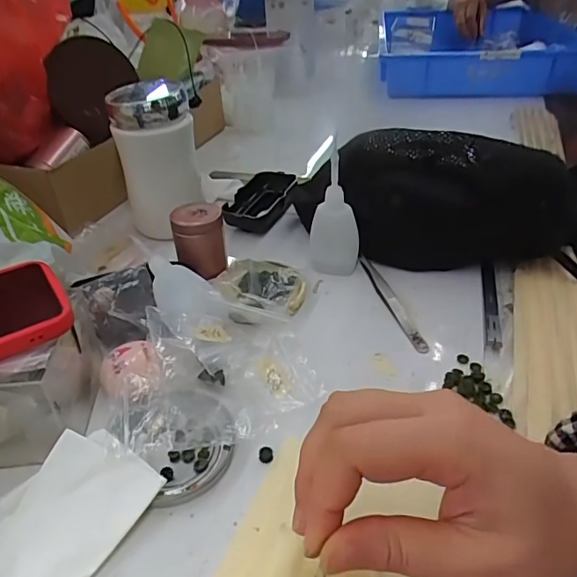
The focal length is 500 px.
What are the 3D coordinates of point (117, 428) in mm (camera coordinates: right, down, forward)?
(-99, 81, 291)

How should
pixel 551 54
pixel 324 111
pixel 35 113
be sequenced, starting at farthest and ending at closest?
pixel 324 111
pixel 551 54
pixel 35 113

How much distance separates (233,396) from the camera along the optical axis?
33.9 centimetres

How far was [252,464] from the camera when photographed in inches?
11.84

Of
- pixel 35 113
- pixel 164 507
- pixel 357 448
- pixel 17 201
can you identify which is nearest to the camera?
pixel 357 448

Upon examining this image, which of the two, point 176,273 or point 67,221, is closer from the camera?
point 176,273

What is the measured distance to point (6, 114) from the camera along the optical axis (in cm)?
47.6

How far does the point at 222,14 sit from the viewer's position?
102.5 centimetres

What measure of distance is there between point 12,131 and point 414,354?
0.429 meters

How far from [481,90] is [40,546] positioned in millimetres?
914

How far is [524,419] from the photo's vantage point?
317mm

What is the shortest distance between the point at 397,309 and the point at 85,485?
10.21 inches

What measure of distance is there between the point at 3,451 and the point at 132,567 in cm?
11.0

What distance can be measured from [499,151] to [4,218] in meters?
0.395

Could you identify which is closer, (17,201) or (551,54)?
(17,201)

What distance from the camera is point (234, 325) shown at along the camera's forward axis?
0.384 metres

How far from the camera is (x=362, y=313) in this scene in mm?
414

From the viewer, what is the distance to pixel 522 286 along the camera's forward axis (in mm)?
428

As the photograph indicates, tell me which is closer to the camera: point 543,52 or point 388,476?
point 388,476

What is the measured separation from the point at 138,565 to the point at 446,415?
17.9 centimetres

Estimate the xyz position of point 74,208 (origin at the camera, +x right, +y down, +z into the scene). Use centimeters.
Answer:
(-22.2, -8.3, 52.0)

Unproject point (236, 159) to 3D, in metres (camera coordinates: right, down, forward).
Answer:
(-0.076, -0.186, 0.723)

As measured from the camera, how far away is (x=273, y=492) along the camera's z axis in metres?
0.288
